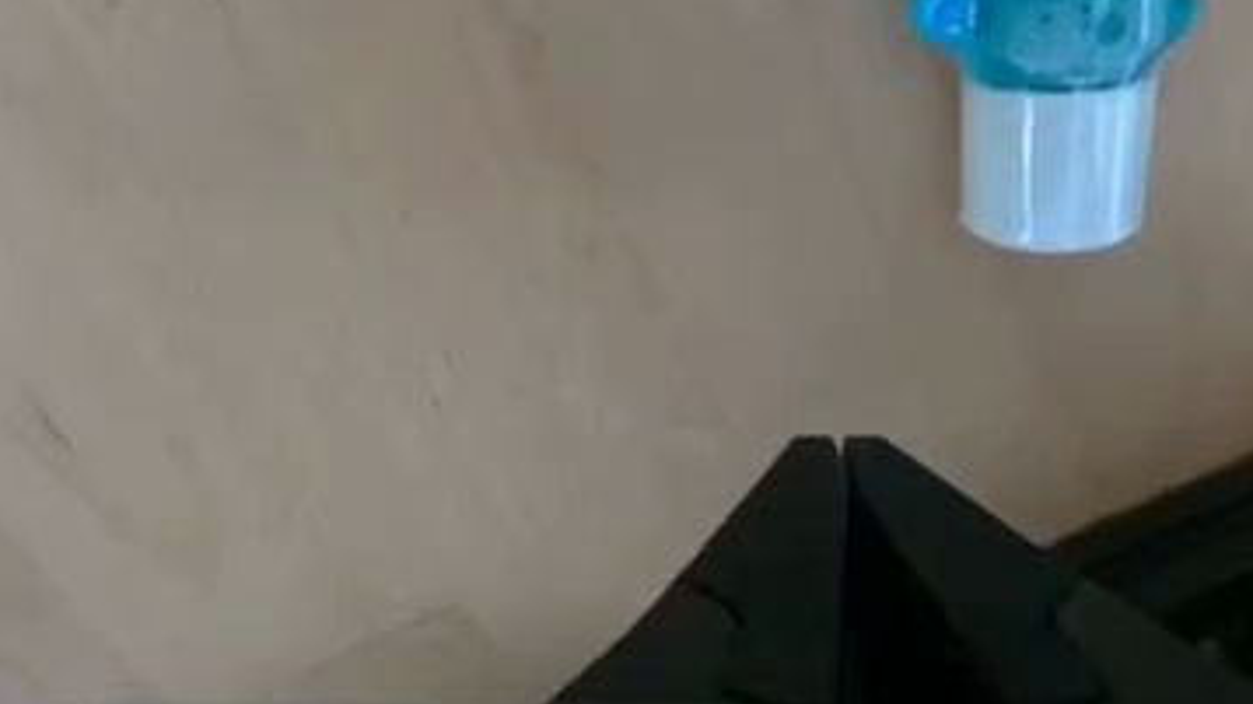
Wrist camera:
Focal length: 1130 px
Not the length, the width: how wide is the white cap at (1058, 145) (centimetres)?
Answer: 2.1 centimetres
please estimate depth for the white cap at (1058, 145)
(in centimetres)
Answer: 12.3 centimetres
